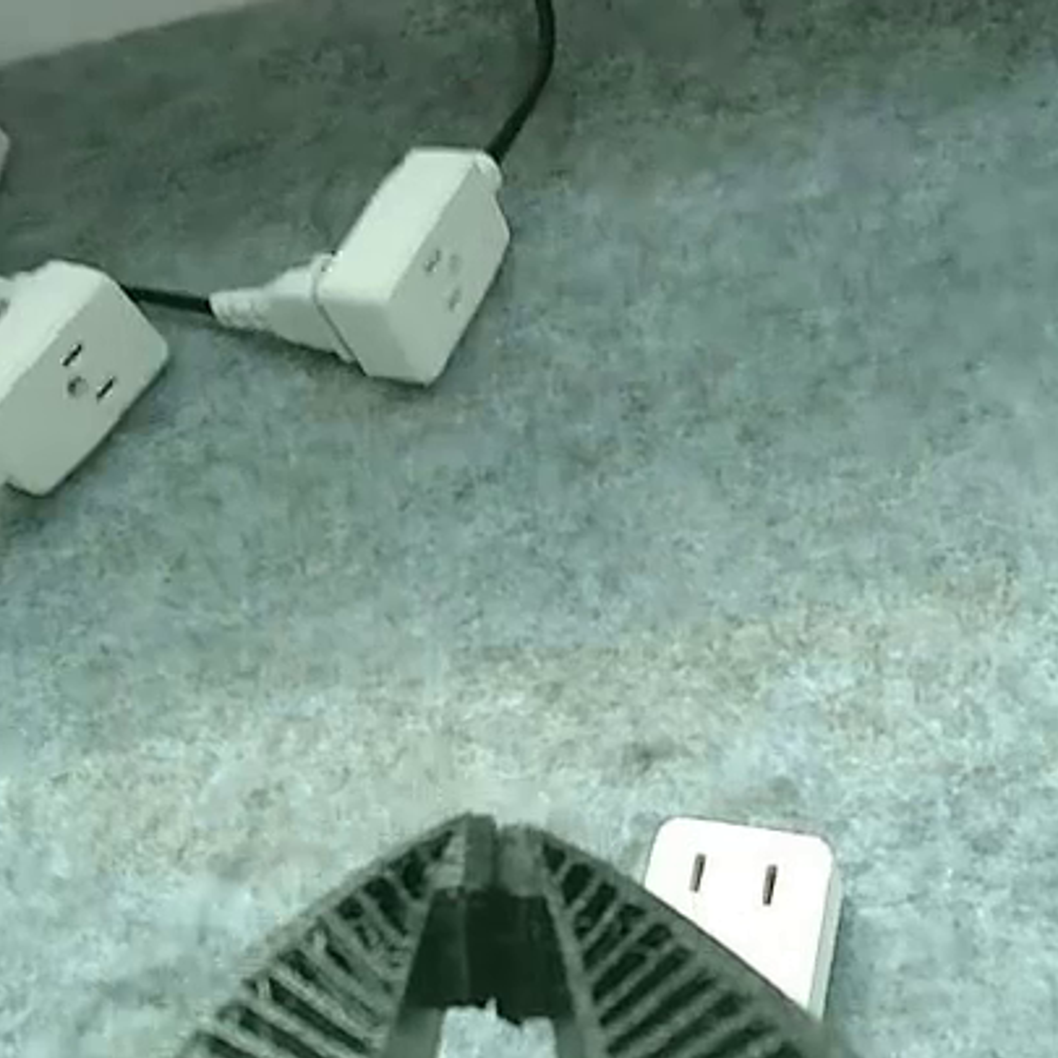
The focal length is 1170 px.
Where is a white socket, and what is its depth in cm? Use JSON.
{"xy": [740, 897], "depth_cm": 20.3}
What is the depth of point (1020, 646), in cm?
23.2
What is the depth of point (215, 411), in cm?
30.8
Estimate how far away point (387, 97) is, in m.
0.362
